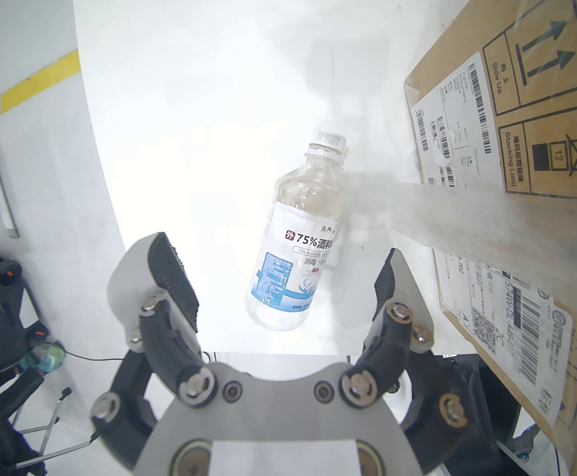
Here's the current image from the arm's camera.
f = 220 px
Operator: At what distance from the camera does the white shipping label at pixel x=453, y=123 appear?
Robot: I'd estimate 5.1 in.
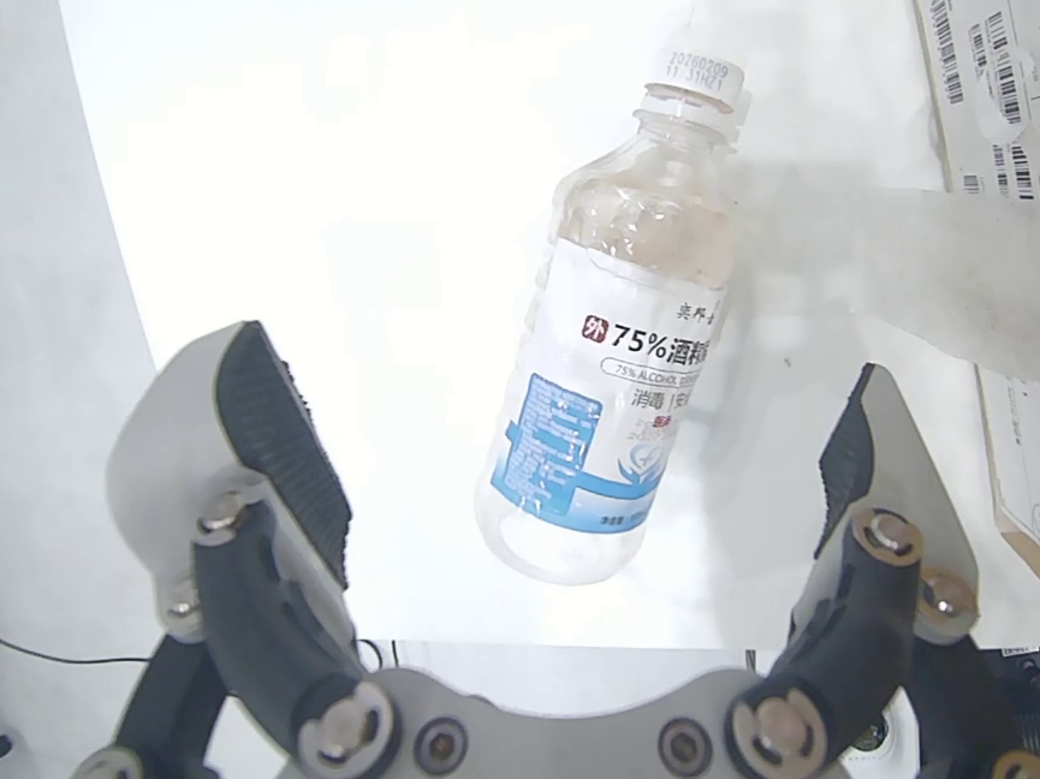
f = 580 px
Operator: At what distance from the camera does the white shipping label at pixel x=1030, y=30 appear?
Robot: I'd estimate 5.1 in.
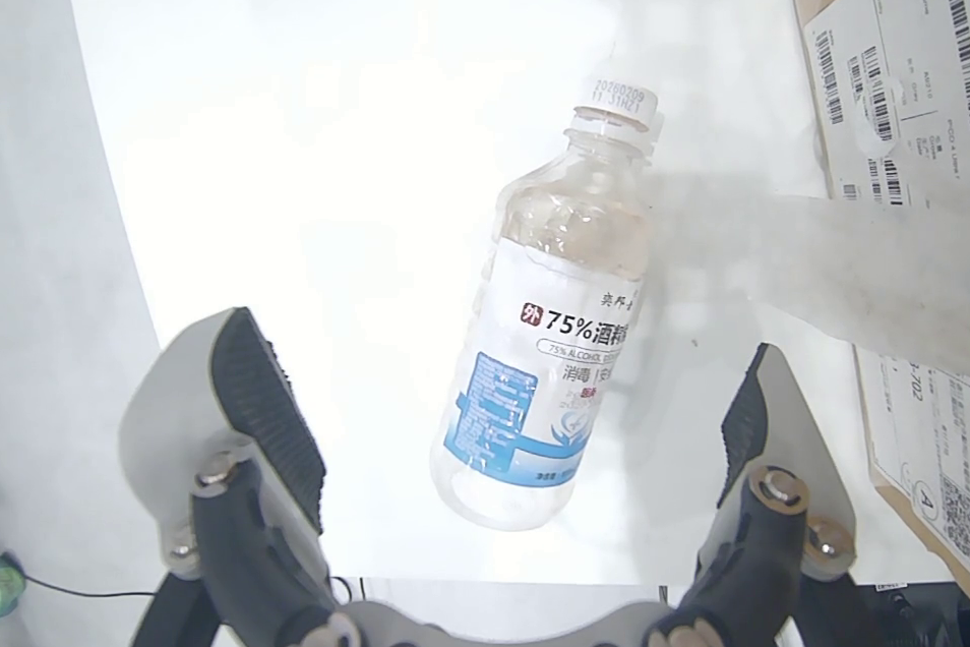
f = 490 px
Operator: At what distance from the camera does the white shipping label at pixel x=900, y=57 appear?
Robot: I'd estimate 5.1 in.
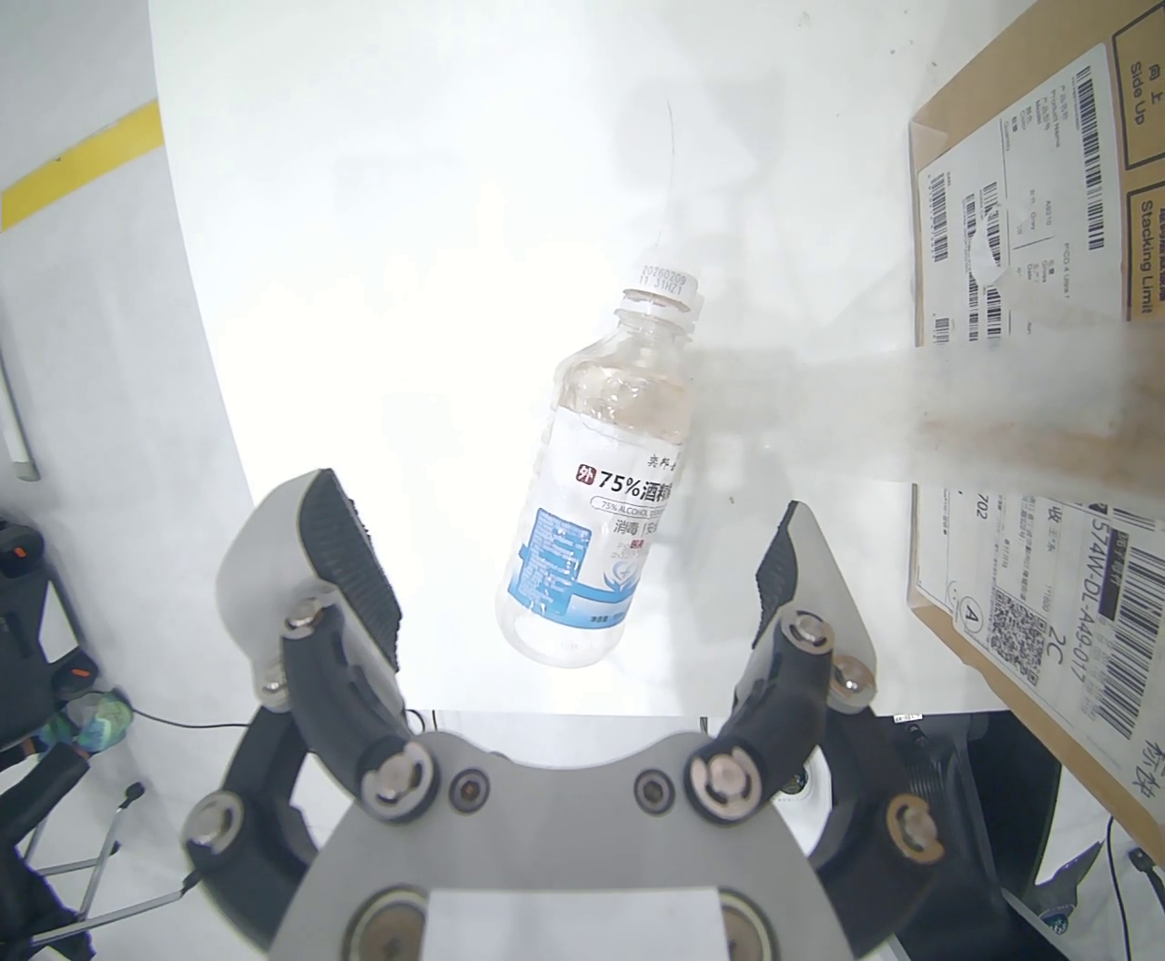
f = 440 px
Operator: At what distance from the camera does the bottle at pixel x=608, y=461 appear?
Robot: I'd estimate 6.7 in.
